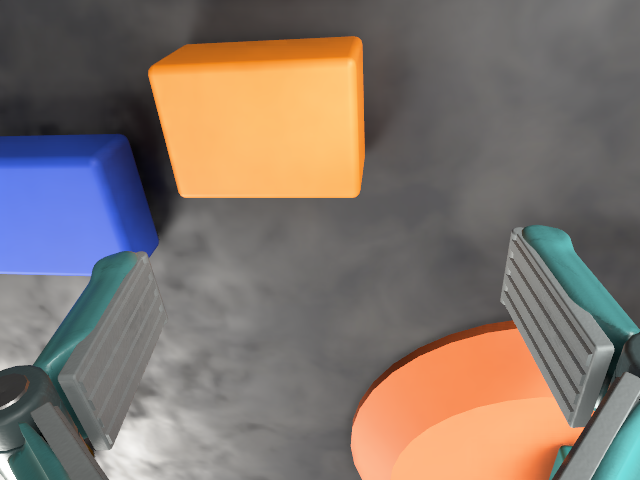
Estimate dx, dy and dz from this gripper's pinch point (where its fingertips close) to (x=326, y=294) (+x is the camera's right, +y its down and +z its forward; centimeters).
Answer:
(0.1, 1.9, 11.5)

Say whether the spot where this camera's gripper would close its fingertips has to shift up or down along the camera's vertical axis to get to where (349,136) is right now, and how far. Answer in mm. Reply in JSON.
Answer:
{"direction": "up", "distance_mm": 44}

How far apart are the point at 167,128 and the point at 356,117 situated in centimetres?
6.6

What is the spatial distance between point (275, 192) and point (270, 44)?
0.053 m

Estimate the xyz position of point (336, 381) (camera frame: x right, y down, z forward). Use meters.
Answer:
(0.010, 0.083, 0.287)

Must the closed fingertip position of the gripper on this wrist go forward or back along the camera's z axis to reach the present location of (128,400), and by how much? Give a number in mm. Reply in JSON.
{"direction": "back", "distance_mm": 21}

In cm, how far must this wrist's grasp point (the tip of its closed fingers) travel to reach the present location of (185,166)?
7.6

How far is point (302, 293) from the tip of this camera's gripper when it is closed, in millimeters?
118

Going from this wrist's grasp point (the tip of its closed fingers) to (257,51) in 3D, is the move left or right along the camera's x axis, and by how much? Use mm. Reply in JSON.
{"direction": "left", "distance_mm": 24}

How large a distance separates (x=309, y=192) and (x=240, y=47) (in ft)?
0.188

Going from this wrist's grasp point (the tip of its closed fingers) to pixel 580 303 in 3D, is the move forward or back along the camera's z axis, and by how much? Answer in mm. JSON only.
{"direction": "back", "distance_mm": 36}

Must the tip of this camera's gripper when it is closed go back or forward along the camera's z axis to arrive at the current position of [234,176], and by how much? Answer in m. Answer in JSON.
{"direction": "forward", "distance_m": 0.042}

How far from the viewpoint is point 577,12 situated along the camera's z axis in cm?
16.6

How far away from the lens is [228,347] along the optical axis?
0.283 meters

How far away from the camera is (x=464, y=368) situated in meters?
0.247

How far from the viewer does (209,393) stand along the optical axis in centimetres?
30.9

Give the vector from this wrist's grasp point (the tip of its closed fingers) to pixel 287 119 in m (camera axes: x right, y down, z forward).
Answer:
(-0.014, -0.050, 0.027)

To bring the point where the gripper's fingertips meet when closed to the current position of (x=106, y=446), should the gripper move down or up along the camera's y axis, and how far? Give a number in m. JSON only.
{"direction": "down", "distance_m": 0.036}

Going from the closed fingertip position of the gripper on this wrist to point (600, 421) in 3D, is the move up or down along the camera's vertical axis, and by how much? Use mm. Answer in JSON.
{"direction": "down", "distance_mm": 20}

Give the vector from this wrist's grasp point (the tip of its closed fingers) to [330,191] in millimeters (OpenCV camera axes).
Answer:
(1, -27, 40)
